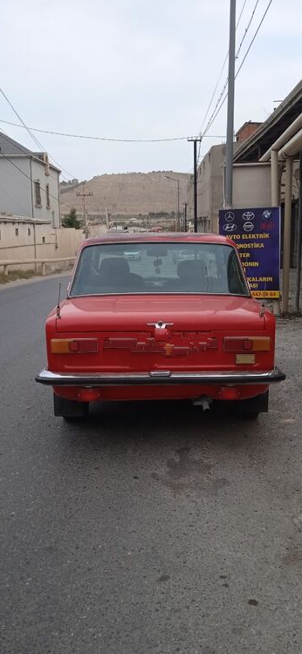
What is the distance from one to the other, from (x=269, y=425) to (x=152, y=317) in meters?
1.60

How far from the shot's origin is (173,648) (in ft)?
7.92

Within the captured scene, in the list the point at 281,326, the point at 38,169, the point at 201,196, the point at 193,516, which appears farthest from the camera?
the point at 201,196

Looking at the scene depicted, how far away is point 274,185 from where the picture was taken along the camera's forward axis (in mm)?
10659

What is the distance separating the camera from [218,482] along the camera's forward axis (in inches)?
157

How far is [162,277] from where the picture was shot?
5464mm

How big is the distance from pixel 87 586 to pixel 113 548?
1.16 ft

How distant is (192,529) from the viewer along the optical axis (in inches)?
133

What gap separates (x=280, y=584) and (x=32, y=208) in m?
40.2

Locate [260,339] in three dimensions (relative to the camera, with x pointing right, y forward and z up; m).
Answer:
(0.78, 4.30, -0.09)

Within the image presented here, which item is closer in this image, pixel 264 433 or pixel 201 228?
pixel 264 433

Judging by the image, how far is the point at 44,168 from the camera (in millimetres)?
43942

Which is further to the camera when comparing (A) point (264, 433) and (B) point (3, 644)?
(A) point (264, 433)

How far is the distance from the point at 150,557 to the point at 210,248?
10.6ft

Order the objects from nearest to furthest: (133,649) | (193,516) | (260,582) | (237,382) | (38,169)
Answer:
1. (133,649)
2. (260,582)
3. (193,516)
4. (237,382)
5. (38,169)

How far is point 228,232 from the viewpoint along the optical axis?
33.3 feet

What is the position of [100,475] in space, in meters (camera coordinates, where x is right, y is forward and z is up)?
(-0.34, 4.12, -1.02)

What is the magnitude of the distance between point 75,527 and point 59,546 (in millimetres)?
214

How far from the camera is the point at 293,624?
2545 millimetres

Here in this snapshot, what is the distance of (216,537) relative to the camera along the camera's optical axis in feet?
10.7

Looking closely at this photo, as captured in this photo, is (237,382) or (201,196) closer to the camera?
(237,382)

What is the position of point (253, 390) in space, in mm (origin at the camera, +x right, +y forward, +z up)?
(766, 4495, -473)

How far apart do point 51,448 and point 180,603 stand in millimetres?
2187
